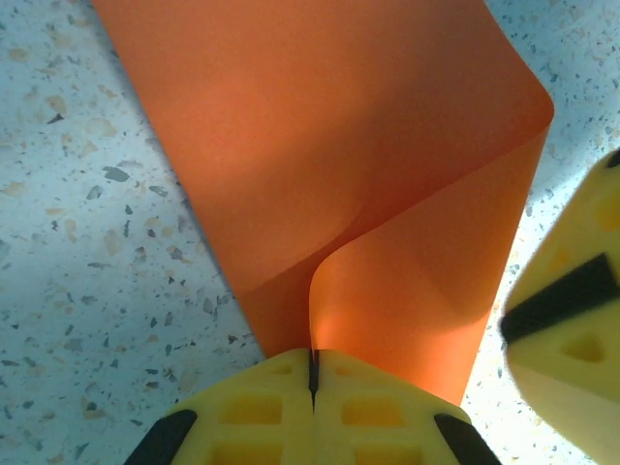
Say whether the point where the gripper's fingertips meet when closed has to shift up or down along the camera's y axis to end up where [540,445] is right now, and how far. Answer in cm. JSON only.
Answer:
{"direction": "down", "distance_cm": 3.4}

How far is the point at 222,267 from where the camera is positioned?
88mm

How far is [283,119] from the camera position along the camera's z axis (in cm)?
9.1

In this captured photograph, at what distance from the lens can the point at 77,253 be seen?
8.0 centimetres

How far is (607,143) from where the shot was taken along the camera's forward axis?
0.408ft

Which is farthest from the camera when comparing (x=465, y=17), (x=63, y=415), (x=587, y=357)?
(x=465, y=17)

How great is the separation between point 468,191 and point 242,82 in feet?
0.222

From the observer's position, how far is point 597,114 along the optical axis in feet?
0.402

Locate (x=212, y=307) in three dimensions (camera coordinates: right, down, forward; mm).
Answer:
(-23, 18, 89)

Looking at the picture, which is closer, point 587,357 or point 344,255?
point 587,357

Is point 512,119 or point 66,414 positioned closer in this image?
point 66,414

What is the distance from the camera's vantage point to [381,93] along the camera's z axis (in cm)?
9.8

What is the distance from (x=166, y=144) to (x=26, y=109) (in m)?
0.028

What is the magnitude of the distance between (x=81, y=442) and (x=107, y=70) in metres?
0.081

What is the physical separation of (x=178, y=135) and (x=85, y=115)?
0.064 ft

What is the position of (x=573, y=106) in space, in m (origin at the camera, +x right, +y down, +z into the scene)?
(0.085, -0.040, 0.120)

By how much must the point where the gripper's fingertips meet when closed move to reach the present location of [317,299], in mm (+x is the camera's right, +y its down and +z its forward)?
(1, -17, 1)

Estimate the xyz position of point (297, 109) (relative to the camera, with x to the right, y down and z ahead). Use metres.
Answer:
(-0.003, -0.030, 0.092)

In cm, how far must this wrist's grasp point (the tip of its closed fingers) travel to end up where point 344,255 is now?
2.9

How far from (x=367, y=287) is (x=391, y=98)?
0.164 ft

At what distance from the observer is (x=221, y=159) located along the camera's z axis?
0.087 m

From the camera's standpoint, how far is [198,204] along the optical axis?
8.7 cm

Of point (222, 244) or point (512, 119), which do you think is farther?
point (512, 119)

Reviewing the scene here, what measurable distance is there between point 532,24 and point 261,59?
0.086m

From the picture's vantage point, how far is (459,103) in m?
0.105

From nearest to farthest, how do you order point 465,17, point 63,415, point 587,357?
point 587,357 < point 63,415 < point 465,17

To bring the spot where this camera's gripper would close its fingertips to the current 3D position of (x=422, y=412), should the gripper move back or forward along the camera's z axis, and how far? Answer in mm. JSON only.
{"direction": "back", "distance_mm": 31}
